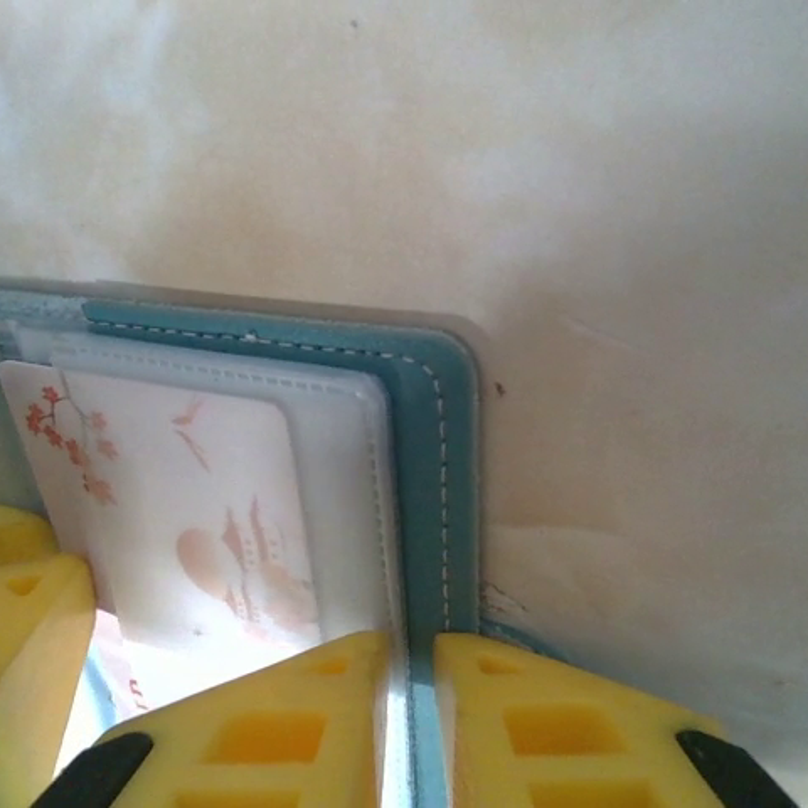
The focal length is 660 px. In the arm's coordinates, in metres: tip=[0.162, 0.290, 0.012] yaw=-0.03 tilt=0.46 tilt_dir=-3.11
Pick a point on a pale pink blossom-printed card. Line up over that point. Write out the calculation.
Pale pink blossom-printed card: pixel (167, 483)
Spot straight below the gripper: (421, 654)
Offset right in the picture ≈ -0.038 m
Offset up in the picture ≈ 0.022 m
Picture right, in the arm's axes = (cos(yaw), sin(yaw)) = (cos(-0.03), sin(-0.03)) = (1.000, -0.030)
Picture up, in the arm's axes = (-sin(yaw), cos(yaw)) = (0.030, 1.000)
Move = offset right × picture right + offset up × picture up = -0.038 × (1.000, -0.030) + 0.022 × (0.030, 1.000) = (-0.037, 0.023) m
New position = tip + move = (0.162, 0.290) + (-0.037, 0.023) = (0.125, 0.313) m
Distance to move = √((-0.037)² + 0.023²) = 0.044 m
Lined up to begin with (within 0.02 m)? 0.044 ≥ 0.02, so no
